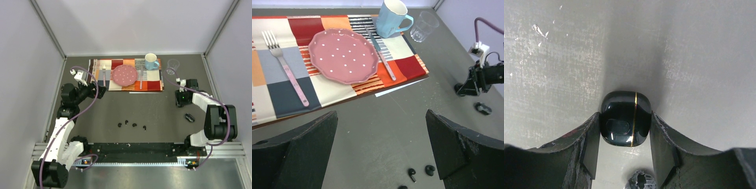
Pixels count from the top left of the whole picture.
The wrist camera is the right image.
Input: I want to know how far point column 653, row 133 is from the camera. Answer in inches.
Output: I'd say 4.7 inches.
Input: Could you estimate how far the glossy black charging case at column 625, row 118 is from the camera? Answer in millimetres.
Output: Its depth is about 128 millimetres.
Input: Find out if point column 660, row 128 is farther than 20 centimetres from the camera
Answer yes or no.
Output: No.
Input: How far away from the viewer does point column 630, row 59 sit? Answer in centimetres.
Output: Close to 13.1 centimetres.
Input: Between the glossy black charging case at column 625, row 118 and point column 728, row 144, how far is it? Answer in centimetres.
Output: That's roughly 12.3 centimetres.
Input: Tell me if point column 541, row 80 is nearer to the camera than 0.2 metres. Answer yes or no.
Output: Yes.
